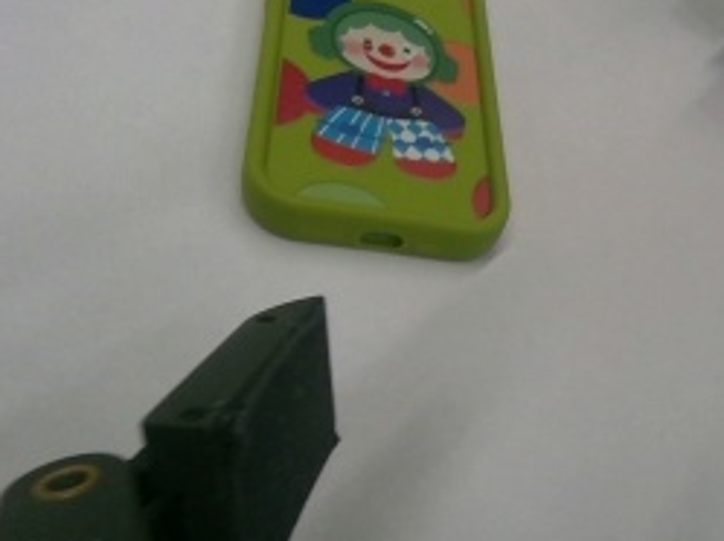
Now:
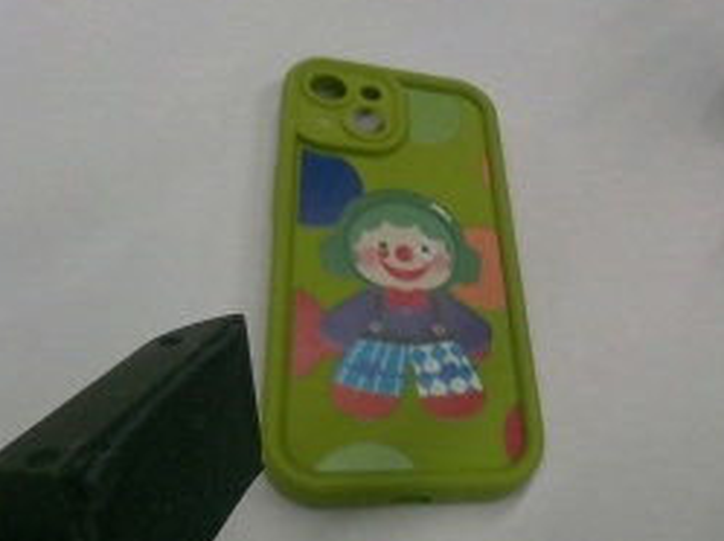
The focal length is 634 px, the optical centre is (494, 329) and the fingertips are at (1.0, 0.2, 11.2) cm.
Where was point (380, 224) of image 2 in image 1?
[366, 25]
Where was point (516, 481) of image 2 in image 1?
[482, 234]
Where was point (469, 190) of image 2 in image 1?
[450, 14]
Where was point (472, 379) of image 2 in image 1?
[445, 152]
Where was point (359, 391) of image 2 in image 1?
[338, 144]
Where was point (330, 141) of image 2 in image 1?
out of view
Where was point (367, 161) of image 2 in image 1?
out of view
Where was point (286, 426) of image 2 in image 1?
[268, 159]
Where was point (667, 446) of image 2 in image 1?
[627, 249]
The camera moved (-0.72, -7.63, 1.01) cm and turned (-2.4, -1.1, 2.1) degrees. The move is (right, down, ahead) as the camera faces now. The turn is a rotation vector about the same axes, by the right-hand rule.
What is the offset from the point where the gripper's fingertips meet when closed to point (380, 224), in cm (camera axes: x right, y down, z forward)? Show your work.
Same point in image 1: (366, 25)
Lens distortion: small
With the camera's turn undone = (366, 25) rotated by (2.4, 1.1, -2.1) degrees = (364, -2)
Shift in y = -2 - 224 = -226 px
Pixels from centre = -2 - 329 = -331 px
Depth = (focal length × move down - pixels from centre × move ahead) / shift = (634 × (-7.63) - (-331) × 1.01) / (-226) = (-4837.42 - (-334.31)) / (-226) = -4503.11 / (-226) = 19.9 cm
Right of the camera = (x - centre x) × depth / focal length = (380 - 494) × 19.9 / 634 = -3.6 cm
Down from the camera = (y - centre y) × depth / focal length = (224 - 329) × 19.9 / 634 = -3.3 cm
Offset = (right, down, depth) - fingertips = (-3.6, -3.3, 19.9) - (1.0, 0.2, 11.2) = (-4.6, -3.5, 8.7) cm
Between the fingers? no
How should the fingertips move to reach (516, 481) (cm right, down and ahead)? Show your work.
Same point in image 1: (482, 234)
Lens distortion: small
With the camera's turn undone = (482, 234) rotated by (2.4, 1.1, -2.1) degrees = (490, 207)
Shift in y = 207 - 481 = -274 px
Pixels from centre = 207 - 329 = -122 px
Depth = (focal length × move down - pixels from centre × move ahead) / shift = (634 × (-7.63) - (-122) × 1.01) / (-274) = (-4837.42 - (-123.22)) / (-274) = -4714.2 / (-274) = 17.2 cm
Right of the camera = (x - centre x) × depth / focal length = (516 - 494) × 17.2 / 634 = 0.6 cm
Down from the camera = (y - centre y) × depth / focal length = (481 - 329) × 17.2 / 634 = 4.1 cm
Offset = (right, down, depth) - fingertips = (0.6, 4.1, 17.2) - (1.0, 0.2, 11.2) = (-0.4, 3.9, 6.0) cm
Between the fingers? no
